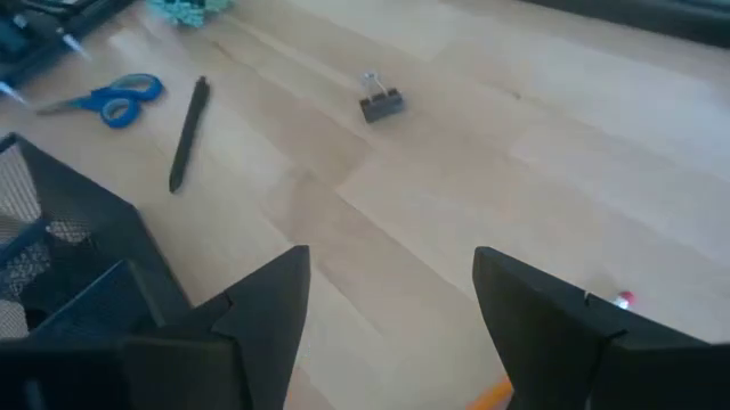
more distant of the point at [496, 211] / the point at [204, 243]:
The point at [204, 243]
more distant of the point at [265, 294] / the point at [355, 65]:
The point at [355, 65]
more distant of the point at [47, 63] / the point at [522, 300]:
The point at [47, 63]
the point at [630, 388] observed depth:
0.054 m
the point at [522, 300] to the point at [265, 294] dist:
0.055 m
